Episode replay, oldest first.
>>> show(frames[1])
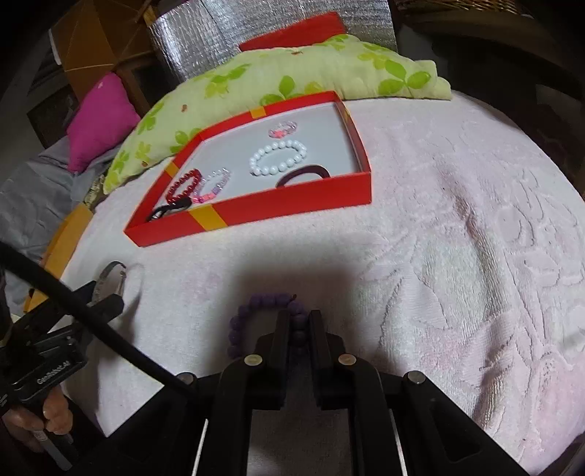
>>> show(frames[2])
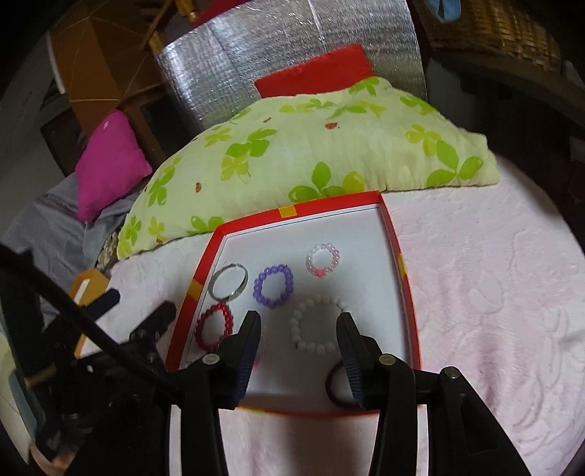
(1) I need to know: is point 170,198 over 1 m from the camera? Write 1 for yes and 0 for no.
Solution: 0
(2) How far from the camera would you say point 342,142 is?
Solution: 0.294 m
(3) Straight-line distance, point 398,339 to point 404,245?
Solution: 0.123 m
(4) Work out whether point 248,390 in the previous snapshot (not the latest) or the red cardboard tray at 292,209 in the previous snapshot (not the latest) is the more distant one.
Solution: the red cardboard tray at 292,209 in the previous snapshot (not the latest)
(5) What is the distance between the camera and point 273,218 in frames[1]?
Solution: 0.185 m
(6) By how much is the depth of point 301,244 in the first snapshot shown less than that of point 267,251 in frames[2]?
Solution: 0.154 m
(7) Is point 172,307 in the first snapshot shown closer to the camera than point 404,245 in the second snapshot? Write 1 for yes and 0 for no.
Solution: 1
